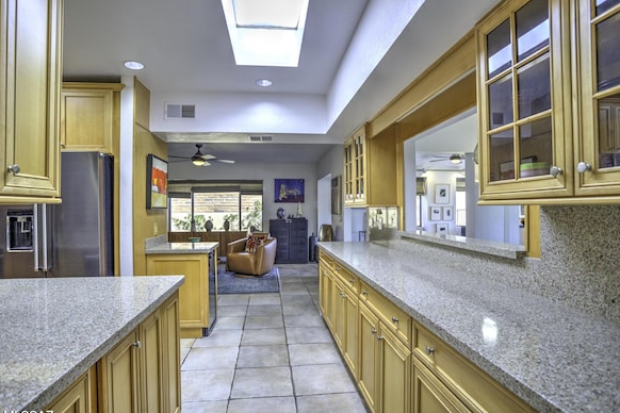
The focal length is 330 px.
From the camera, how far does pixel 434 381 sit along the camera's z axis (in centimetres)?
121

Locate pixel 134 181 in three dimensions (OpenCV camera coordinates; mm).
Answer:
(-1707, -243, 3167)

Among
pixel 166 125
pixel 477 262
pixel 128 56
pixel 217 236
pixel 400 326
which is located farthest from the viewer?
pixel 217 236

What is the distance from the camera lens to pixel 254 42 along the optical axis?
2875 mm

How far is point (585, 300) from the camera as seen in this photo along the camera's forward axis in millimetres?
1250

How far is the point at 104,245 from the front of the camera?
2883 mm

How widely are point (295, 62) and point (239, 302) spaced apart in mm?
3158

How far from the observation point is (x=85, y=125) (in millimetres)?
3130

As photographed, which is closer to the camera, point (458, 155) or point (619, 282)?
point (619, 282)

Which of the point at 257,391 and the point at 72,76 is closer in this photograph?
the point at 257,391

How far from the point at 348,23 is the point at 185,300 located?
289 centimetres

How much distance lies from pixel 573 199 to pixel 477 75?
73 cm

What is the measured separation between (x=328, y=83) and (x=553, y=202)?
2.74 meters

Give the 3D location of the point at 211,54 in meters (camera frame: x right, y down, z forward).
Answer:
(-0.83, -1.28, 2.76)

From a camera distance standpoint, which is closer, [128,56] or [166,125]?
[128,56]

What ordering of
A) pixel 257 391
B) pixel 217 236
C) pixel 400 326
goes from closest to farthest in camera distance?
pixel 400 326 < pixel 257 391 < pixel 217 236

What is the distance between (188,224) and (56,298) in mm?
7031

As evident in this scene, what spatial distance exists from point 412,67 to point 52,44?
1.82m

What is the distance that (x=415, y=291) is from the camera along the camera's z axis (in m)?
1.59

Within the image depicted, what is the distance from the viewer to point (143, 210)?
3.34m

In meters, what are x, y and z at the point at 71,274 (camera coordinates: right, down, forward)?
(-2.05, 0.58, 2.78)

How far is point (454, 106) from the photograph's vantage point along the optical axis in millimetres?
2346

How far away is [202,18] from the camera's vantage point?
7.36 ft
